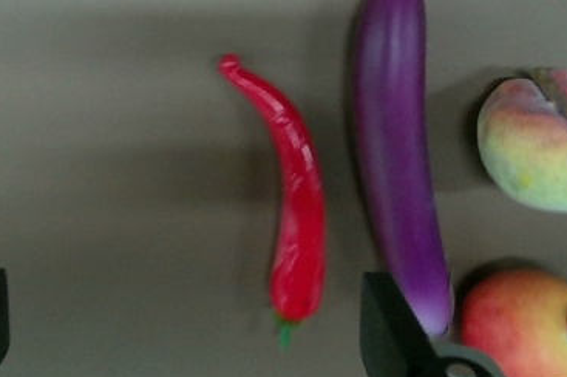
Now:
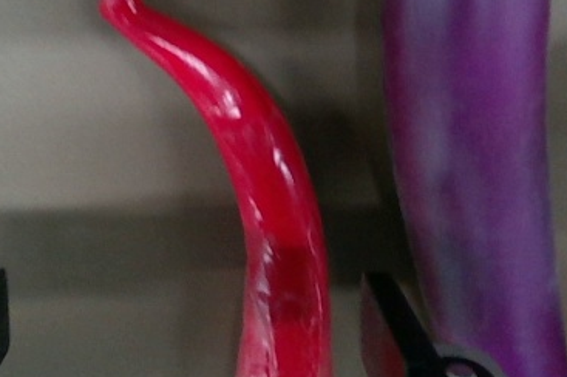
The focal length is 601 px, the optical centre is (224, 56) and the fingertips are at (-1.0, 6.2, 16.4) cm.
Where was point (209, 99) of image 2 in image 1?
[270, 113]
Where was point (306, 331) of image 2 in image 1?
[314, 228]
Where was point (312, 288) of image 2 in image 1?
[317, 207]
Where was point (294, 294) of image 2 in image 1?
[308, 211]
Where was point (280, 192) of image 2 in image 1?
[301, 160]
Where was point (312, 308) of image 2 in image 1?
[317, 217]
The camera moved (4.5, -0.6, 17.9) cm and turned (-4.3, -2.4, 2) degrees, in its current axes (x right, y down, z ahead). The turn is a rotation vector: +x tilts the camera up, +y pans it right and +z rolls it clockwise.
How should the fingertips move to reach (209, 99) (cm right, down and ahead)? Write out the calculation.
In image 1: (270, 113)
Lens distortion: small
Without the rotation = (270, 113) rotated by (4.3, 2.4, -2) degrees = (296, 66)
Shift in x = 296 - 209 = 87 px
Pixels from centre = 296 - 224 = 72 px
Depth = (focal length · move right - pixels from centre · move ahead) / shift = (601 · 4.5 - 72 · 17.9) / 87 = (2704.5 - 1288.8) / 87 = 1415.7 / 87 = 16.3 cm
Right of the camera = (x - centre x) · depth / focal length = (209 - 224) · 16.3 / 601 = -0.4 cm
Down from the camera = (y - centre y) · depth / focal length = (99 - 56) · 16.3 / 601 = 1.2 cm
Offset = (right, down, depth) - fingertips = (-0.4, 1.2, 16.3) - (-1.0, 6.2, 16.4) = (0.6, -5.0, -0.1) cm
Would the fingertips close on that exact spot? no
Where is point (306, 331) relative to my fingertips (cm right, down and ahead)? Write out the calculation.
In image 1: (314, 228)
Lens distortion: small
Without the rotation = (314, 228) rotated by (4.3, 2.4, -2) degrees = (343, 178)
Shift in y = 178 - 331 = -153 px
Pixels from centre = 178 - 56 = 122 px
Depth = (focal length · move down - pixels from centre · move ahead) / shift = (601 · (-0.6) - 122 · 17.9) / (-153) = (-360.6 - 2183.8) / (-153) = -2544.4 / (-153) = 16.6 cm
Right of the camera = (x - centre x) · depth / focal length = (306 - 224) · 16.6 / 601 = 2.3 cm
Down from the camera = (y - centre y) · depth / focal length = (331 - 56) · 16.6 / 601 = 7.6 cm
Offset = (right, down, depth) - fingertips = (2.3, 7.6, 16.6) - (-1.0, 6.2, 16.4) = (3.3, 1.4, 0.2) cm
Would the fingertips close on that exact spot? maybe
